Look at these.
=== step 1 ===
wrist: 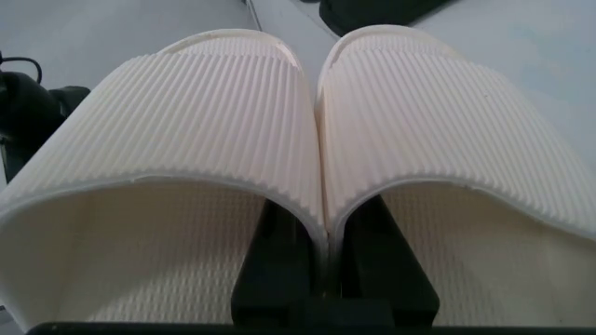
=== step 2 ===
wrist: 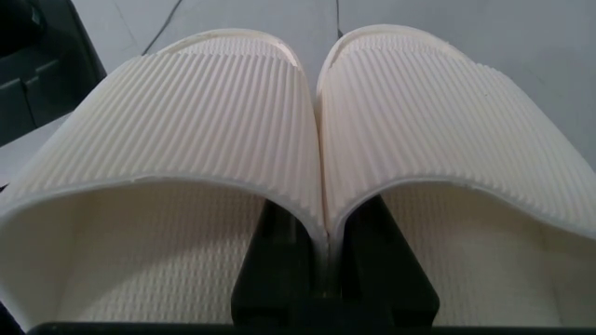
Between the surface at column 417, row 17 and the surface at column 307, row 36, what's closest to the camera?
The surface at column 417, row 17
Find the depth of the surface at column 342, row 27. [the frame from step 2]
36.9 cm
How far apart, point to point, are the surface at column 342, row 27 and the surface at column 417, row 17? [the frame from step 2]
8.8 cm
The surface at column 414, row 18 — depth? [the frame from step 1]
40.8 cm
